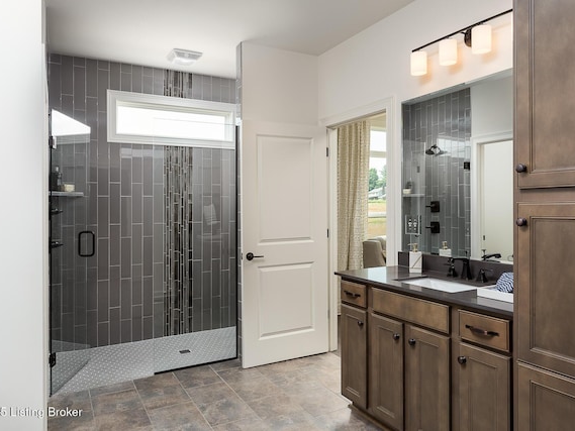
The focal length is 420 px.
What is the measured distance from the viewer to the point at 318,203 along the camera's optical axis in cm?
399

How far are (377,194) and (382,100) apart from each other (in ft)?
8.30

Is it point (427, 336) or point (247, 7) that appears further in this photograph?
point (247, 7)

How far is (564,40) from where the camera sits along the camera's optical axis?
5.00 ft

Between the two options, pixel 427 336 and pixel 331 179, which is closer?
pixel 427 336

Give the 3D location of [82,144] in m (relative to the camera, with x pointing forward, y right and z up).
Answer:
(3.71, -1.79, 0.62)

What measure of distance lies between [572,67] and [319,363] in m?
2.99

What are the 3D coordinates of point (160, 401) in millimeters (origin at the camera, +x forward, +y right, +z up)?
(3046, -917, -1340)

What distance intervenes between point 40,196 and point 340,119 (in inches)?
107

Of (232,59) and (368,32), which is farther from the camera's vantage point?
(232,59)

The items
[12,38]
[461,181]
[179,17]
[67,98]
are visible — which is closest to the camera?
[12,38]

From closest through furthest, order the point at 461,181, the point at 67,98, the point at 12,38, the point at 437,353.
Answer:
the point at 12,38
the point at 437,353
the point at 461,181
the point at 67,98

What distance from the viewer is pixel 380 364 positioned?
8.17 ft

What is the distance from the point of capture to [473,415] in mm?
1905

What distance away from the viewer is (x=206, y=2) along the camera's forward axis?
2.95 metres

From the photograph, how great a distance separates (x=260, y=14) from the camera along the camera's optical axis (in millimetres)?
3155

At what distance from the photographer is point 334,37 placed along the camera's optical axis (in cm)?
360

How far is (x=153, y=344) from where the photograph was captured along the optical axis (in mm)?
4064

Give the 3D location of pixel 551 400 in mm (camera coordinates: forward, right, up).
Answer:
(1566, 990, -694)

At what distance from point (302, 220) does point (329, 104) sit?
1107 millimetres

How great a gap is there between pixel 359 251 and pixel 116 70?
11.2 feet

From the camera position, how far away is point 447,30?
8.89 feet

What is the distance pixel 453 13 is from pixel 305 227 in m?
2.09
